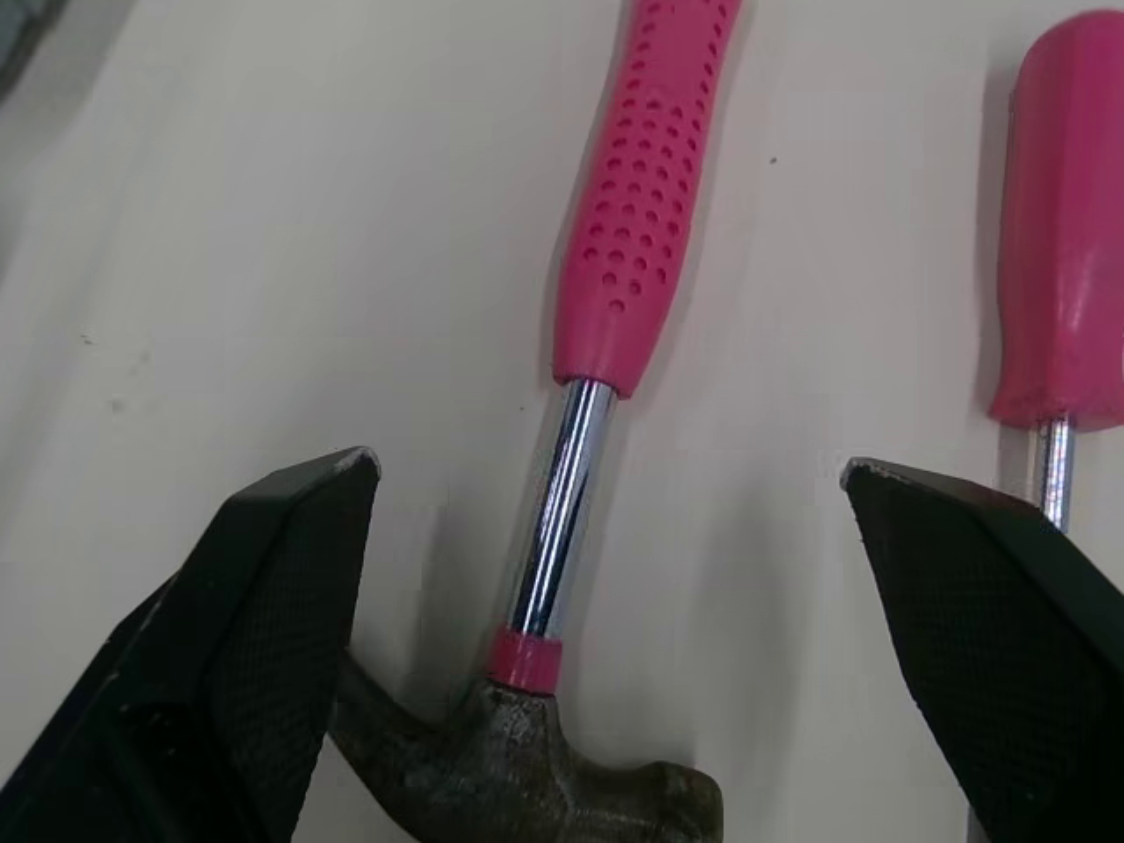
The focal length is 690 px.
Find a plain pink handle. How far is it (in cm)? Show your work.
Location: (622, 264)
Opposite edges: (588, 175), (694, 202)
Size in pixels = √((694 - 588)² + (202 - 175)²) = 109 px
Real size ≈ 2.1 cm
Distance from the camera = focal length × real size / size in pixels = 690 × 2.1 / 109 = 13.3 cm
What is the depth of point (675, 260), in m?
0.127
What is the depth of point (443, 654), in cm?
11.7
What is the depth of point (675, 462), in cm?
12.5
